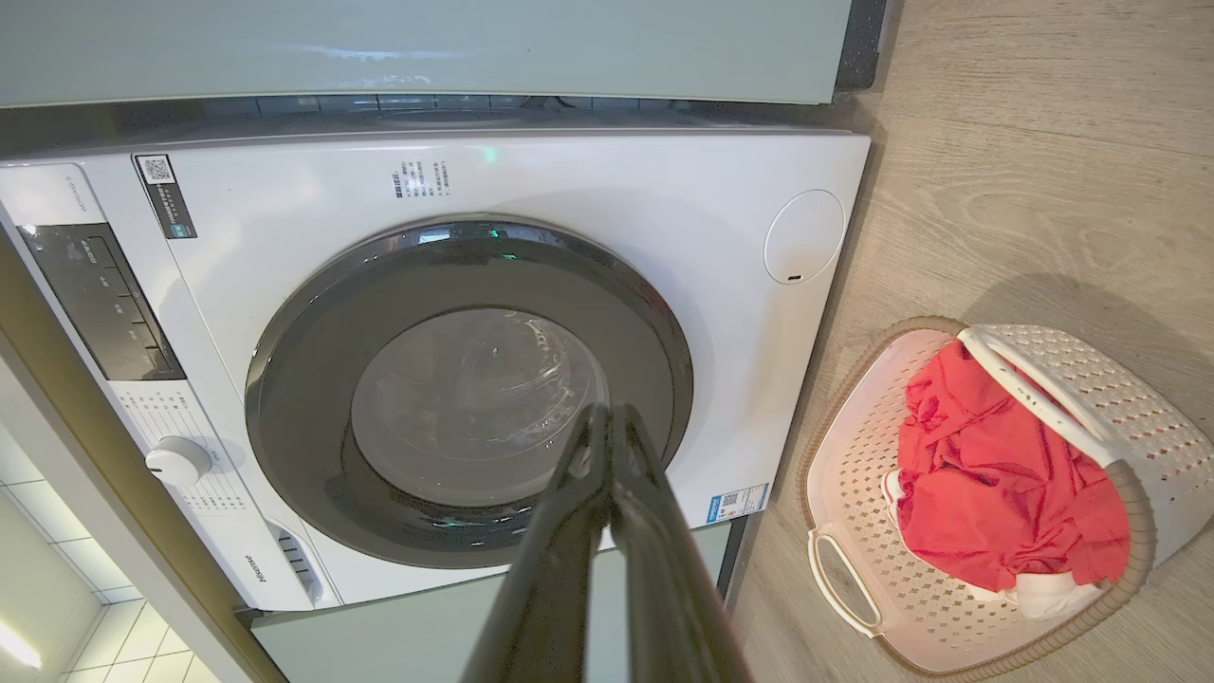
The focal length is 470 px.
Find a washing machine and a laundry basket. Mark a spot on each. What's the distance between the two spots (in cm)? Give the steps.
Washing machine: at (356, 292), depth ~ 41.0 cm
Laundry basket: at (963, 638), depth ~ 39.5 cm
Gap across the image ~ 61.6 cm
Depth gap = 41.0 - 39.5 = 1.5 cm
Distance = sqrt(gap across the image**2 + depth gap**2) = sqrt(61.6**2 + 1.5**2) = 61.6 cm
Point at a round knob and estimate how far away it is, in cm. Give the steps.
Position in the image: (178, 461)
Opposite edges: (158, 443), (198, 480)
Apparent size = sqrt((198 - 158)**2 + (480 - 443)**2) = 54 px
Physical size ~ 5.3 cm
Distance = focal length * physical size / apparent size = 470 * 5.3 / 54 = 46.1 cm
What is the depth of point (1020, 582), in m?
0.37
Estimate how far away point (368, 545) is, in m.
0.56
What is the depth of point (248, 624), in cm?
63.2
